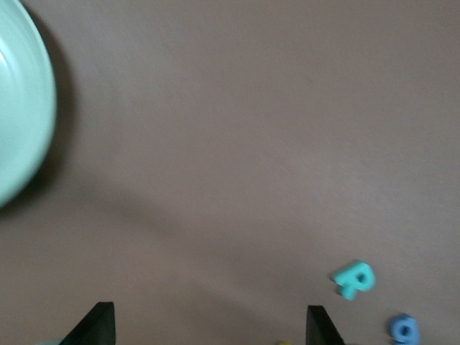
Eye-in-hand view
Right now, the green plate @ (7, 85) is 24.0 cm from the gripper tips.
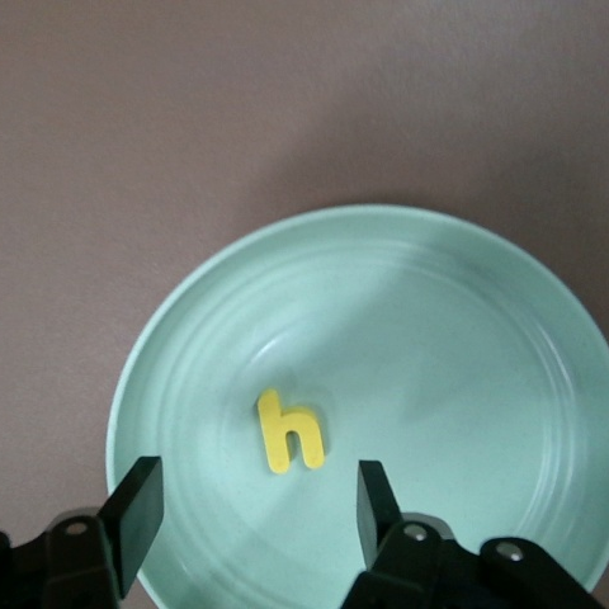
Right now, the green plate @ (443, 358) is 9.2 cm from the gripper tips.
